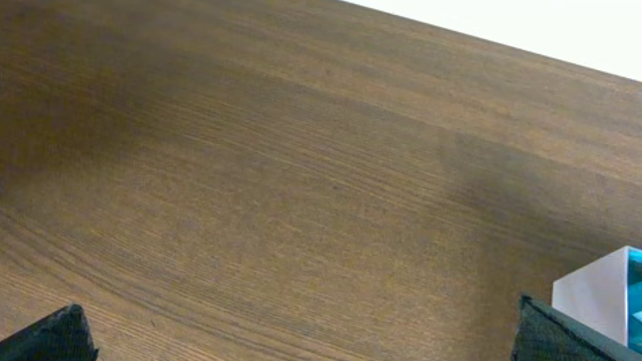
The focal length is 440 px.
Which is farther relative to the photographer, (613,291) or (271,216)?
(271,216)

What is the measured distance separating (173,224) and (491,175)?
308 mm

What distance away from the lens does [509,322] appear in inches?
14.51

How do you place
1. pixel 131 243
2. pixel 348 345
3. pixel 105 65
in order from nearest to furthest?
pixel 348 345, pixel 131 243, pixel 105 65

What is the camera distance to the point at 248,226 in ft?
1.293

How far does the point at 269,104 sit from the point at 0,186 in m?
0.268

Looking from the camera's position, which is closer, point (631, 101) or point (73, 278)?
point (73, 278)

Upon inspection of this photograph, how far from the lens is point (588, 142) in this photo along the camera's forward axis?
1.527ft

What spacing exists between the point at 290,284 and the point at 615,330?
0.760 ft

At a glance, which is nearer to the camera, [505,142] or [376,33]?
[505,142]

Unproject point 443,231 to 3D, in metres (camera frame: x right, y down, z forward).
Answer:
(0.111, 0.046, 0.405)

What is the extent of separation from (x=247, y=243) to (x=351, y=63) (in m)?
0.240

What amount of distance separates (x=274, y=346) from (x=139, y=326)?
109 mm

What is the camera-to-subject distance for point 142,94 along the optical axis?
0.458m

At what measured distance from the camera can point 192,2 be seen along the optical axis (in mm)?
532

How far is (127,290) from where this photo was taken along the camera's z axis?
360 mm

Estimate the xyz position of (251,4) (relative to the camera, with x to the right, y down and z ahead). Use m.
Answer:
(-0.087, -0.219, 0.536)

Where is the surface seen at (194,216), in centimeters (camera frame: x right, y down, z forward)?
(-11.5, 3.2, 39.6)

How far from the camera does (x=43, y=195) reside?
15.55 inches

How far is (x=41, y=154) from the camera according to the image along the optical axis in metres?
0.416

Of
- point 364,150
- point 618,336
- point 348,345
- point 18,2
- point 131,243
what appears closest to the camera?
point 618,336

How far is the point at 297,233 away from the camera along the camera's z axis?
15.53 inches

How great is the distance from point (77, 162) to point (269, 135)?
18.7 centimetres
